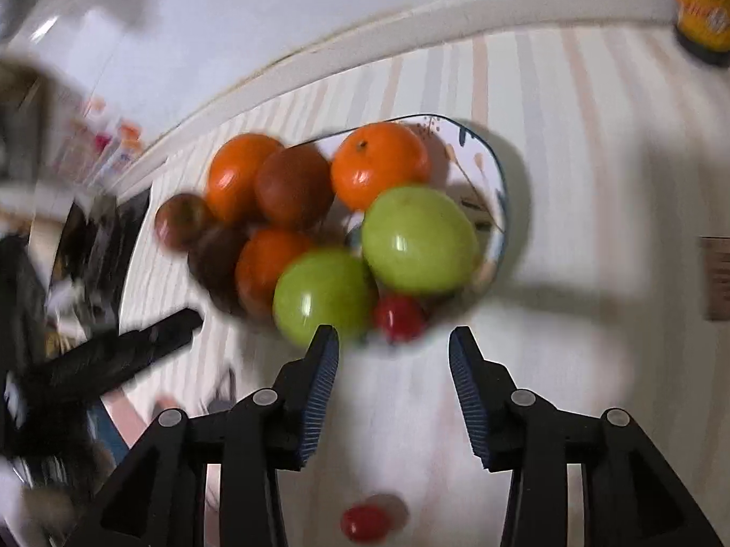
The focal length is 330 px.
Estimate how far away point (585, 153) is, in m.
0.176
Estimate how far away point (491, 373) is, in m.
0.083
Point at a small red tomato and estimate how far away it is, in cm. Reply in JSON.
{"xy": [363, 522], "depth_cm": 14.8}
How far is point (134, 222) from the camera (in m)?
0.551
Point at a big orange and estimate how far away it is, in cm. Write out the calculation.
Position in the image: (381, 156)
Endpoints: (332, 183), (422, 141)
Apparent span = √((422 - 332)² + (183 - 141)²) = 99 px
True span ≈ 5.9 cm
Distance from the camera = focal length · true span / apparent span = 330 · 5.9 / 99 = 19.7 cm
